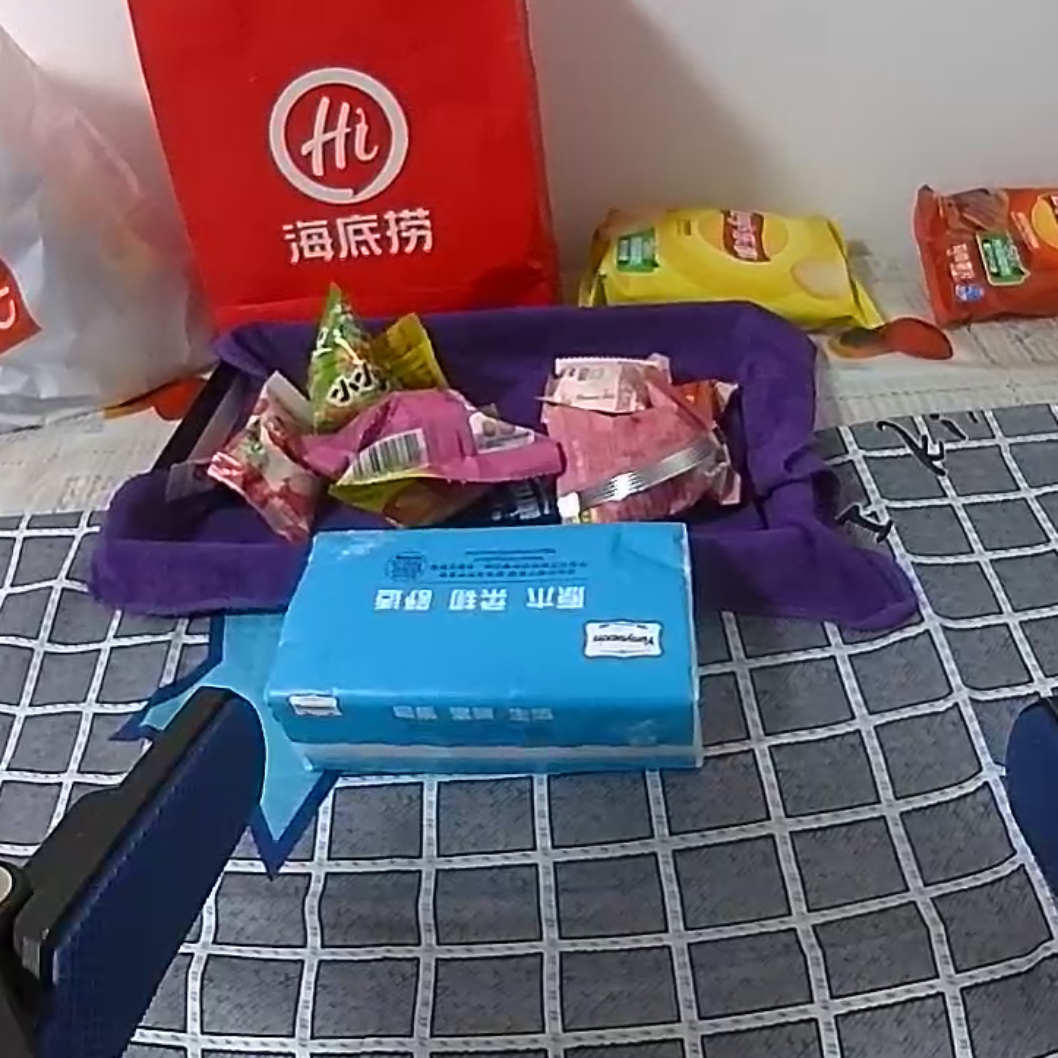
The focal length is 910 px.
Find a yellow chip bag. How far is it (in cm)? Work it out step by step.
Pixel: (785, 262)
Opposite edges: (594, 250), (851, 277)
Size in the image = sqrt((851 - 594)^2 + (277 - 250)^2) = 258 px
Actual size: about 16.8 cm
Depth = focal length * actual size / size in the image = 910 * 16.8 / 258 = 59.3 cm
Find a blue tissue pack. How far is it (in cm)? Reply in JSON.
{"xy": [428, 651], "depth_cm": 30.8}
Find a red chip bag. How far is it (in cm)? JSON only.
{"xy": [997, 249], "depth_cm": 57.7}
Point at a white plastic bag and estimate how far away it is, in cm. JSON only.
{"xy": [5, 249], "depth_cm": 44.8}
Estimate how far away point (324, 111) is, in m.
0.470
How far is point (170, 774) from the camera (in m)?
0.085
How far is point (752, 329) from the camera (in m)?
0.518
